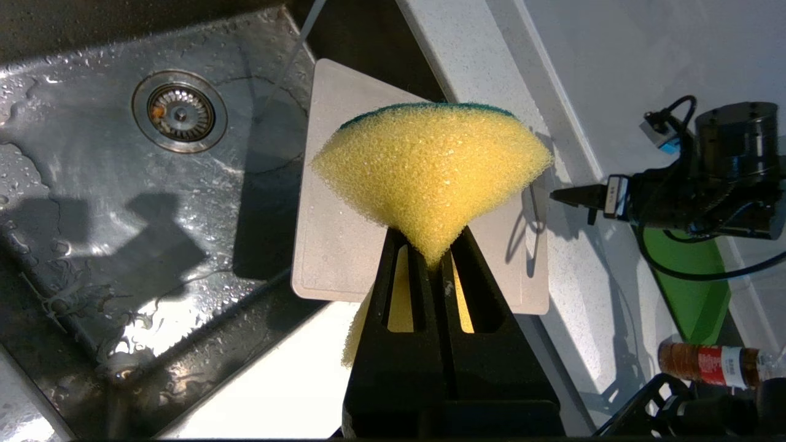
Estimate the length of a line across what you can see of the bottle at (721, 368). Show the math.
True size ≈ 5.7 cm
Edges: (720, 385), (723, 346)
Size in pixels = √((723 − 720)² + (385 − 346)²) = 39 px
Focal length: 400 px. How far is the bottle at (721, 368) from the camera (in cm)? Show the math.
Distance from the camera = focal length × true size / size in pixels = 400 × 5.7 / 39 = 58.5 cm
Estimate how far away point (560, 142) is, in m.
0.506
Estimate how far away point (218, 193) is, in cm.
42.3
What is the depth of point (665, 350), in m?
0.633
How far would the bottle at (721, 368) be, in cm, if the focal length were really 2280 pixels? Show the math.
Distance from the camera = focal length × true size / size in pixels = 2280 × 5.7 / 39 = 333.2 cm
